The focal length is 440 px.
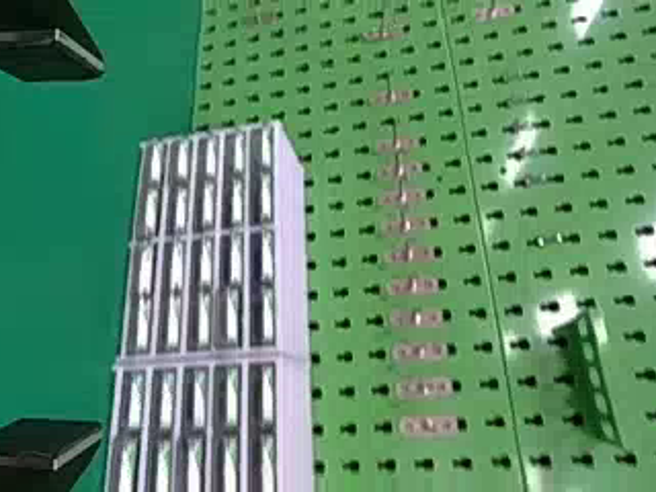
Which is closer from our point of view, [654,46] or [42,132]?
[42,132]

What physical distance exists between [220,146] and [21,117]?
0.25m

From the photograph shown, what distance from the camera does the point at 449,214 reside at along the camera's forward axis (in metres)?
0.70

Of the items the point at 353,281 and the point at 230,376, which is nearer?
the point at 230,376

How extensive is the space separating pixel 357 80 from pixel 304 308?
44.7cm

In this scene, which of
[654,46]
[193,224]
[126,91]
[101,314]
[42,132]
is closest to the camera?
[42,132]

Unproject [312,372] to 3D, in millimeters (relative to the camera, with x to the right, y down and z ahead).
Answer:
(-24, 189, 660)

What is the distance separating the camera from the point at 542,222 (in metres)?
0.67

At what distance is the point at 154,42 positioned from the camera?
753mm

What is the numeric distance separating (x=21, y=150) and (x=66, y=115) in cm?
9.0

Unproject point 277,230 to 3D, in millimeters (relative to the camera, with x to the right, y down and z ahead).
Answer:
(-67, -20, 590)

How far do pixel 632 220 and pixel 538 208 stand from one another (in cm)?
12.9

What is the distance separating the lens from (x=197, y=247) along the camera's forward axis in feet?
1.97

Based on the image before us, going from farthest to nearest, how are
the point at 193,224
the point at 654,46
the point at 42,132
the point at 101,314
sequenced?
1. the point at 654,46
2. the point at 193,224
3. the point at 101,314
4. the point at 42,132

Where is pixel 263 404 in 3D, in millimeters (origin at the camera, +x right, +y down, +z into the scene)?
(-74, 182, 503)

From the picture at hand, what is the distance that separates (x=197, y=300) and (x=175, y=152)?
0.23 meters

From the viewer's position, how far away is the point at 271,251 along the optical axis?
57.1 cm

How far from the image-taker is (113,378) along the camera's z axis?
0.55 meters

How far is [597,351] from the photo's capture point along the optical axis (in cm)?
53.6

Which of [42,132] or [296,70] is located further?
[296,70]

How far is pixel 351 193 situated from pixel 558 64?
0.42 metres

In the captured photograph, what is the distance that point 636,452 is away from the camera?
551 mm

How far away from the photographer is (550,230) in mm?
665
